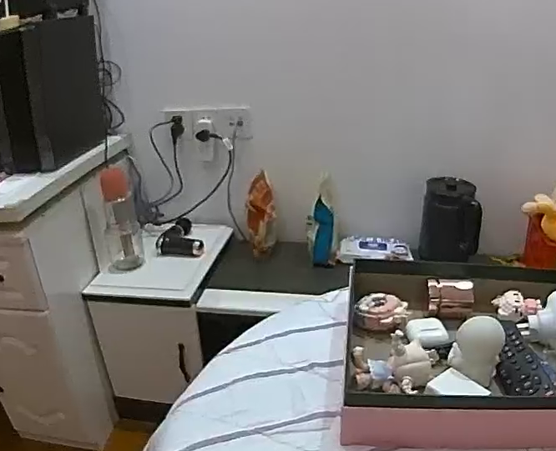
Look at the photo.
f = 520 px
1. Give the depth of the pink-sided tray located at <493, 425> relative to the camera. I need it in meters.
0.38
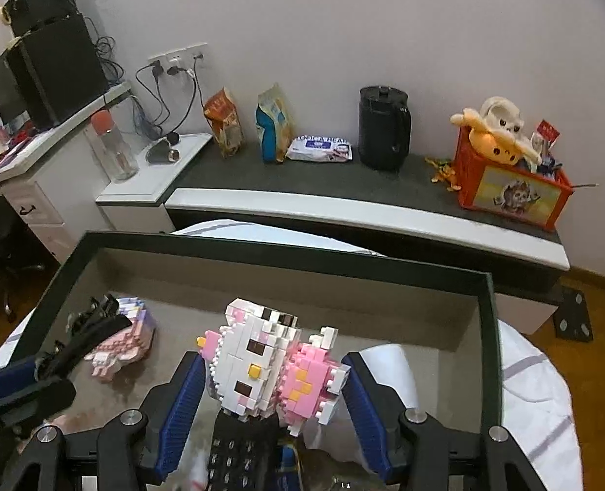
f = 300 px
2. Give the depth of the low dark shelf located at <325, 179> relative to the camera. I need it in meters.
0.84
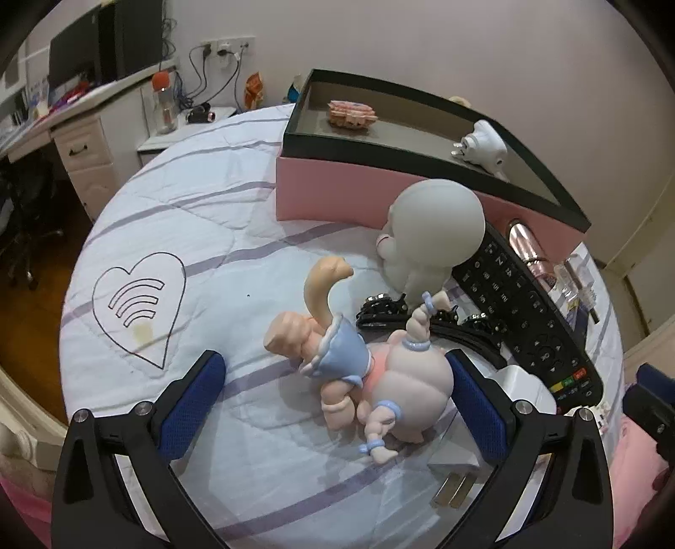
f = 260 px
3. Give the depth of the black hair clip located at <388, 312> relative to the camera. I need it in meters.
0.13
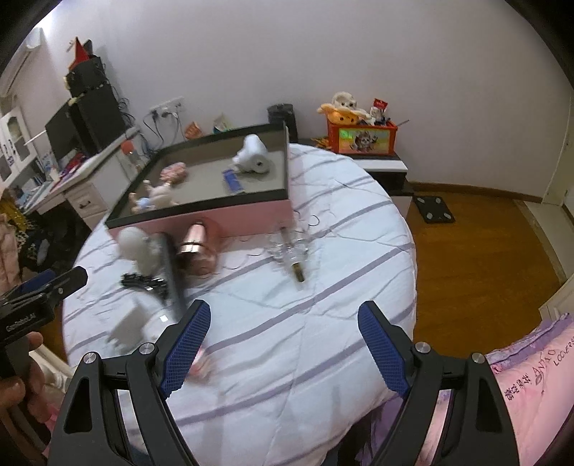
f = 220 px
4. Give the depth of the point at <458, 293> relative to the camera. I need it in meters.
0.85
